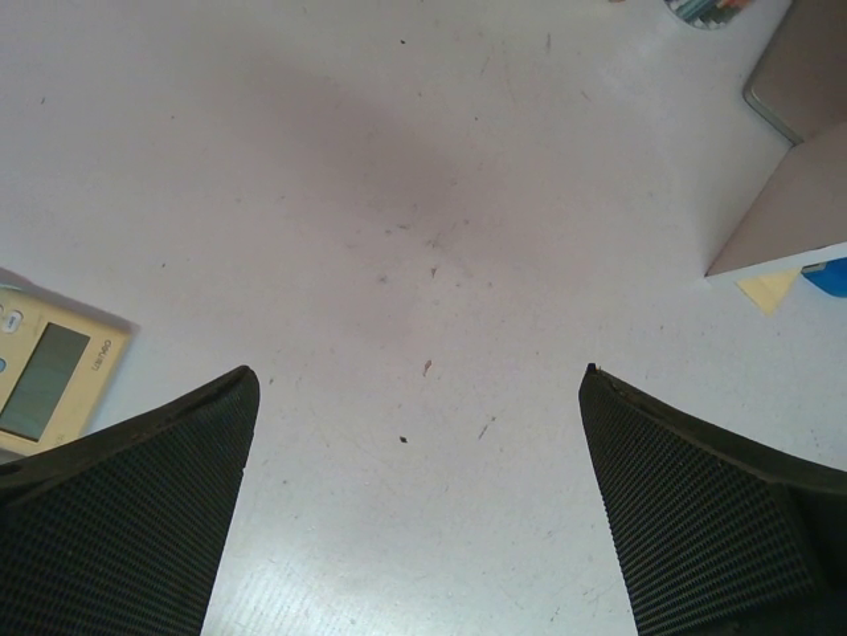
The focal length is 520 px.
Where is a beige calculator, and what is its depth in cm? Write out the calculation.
Pixel: (60, 354)
Edges: (14, 452), (66, 309)
Span in the image = √((66 − 14)² + (452 − 309)²) = 152 px
Real span ≈ 7.8 cm
Distance = focal length × real span / span in the image = 520 × 7.8 / 152 = 26.7 cm
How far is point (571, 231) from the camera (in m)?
0.371
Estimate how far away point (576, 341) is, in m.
0.362
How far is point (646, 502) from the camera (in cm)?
10.6
